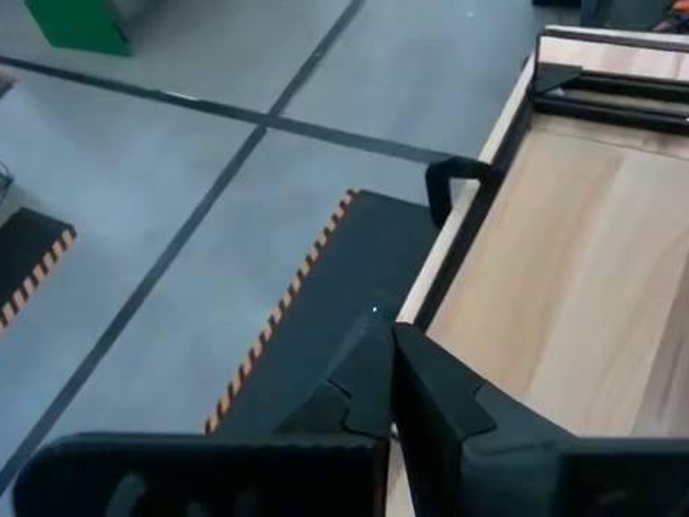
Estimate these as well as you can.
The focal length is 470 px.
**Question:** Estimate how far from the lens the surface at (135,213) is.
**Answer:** 2.07 meters

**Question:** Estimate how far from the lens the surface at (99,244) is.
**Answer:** 2.03 meters

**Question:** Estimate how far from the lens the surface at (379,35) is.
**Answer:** 2.28 meters

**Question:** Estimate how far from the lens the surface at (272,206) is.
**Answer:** 1.87 meters

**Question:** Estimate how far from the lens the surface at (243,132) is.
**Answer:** 2.16 meters

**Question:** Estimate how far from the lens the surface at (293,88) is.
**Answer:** 2.24 meters

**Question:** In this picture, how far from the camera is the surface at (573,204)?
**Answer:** 0.51 meters

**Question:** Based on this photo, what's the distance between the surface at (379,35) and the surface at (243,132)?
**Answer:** 0.83 meters

